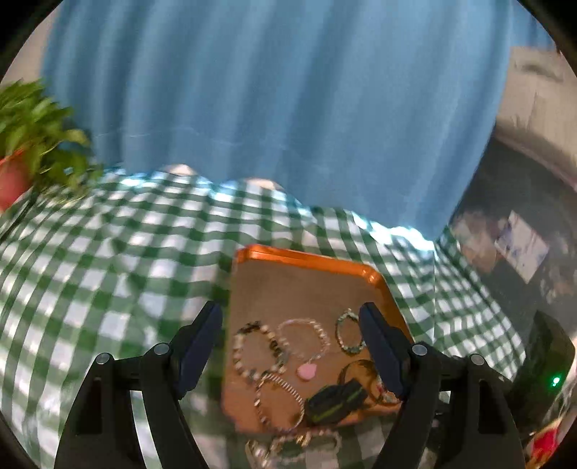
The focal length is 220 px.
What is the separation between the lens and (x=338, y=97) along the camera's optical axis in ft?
1.122

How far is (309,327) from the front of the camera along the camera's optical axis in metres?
0.267

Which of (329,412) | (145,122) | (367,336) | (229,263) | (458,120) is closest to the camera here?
(367,336)

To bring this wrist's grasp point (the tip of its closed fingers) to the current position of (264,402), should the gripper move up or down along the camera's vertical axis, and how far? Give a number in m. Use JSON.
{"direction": "down", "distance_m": 0.119}

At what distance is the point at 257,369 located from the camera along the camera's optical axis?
0.663 feet

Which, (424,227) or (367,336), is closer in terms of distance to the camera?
(367,336)

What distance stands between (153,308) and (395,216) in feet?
1.772

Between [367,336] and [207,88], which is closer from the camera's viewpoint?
[367,336]

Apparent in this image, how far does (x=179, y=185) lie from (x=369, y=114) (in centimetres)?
42.7

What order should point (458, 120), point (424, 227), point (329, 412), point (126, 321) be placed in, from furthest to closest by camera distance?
point (424, 227) > point (458, 120) > point (126, 321) > point (329, 412)

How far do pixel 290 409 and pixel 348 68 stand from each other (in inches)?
20.29

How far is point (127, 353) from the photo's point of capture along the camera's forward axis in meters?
0.160

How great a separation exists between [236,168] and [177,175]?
0.155 metres

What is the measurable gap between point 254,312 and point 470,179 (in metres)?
0.606

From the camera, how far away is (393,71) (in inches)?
11.95

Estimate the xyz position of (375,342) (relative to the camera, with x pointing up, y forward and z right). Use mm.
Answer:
(-43, 85, 38)

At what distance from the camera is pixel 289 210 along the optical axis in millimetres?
479

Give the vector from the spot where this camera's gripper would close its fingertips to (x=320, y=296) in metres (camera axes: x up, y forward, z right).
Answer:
(-0.042, 0.186, 0.046)

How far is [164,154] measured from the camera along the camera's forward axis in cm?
42.0

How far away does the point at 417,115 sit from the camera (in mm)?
356

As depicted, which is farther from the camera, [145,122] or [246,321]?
[145,122]

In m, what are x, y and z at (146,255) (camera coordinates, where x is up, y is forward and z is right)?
(-0.017, 0.267, -0.201)

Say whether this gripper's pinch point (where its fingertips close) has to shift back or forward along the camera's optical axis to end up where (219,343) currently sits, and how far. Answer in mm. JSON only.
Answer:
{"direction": "forward", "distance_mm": 80}

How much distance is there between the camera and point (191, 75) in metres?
0.322

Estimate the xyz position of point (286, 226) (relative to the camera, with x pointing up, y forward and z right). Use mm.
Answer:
(32, 422, -6)

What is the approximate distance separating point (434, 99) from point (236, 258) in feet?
1.684

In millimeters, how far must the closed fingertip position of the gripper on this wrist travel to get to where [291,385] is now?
132
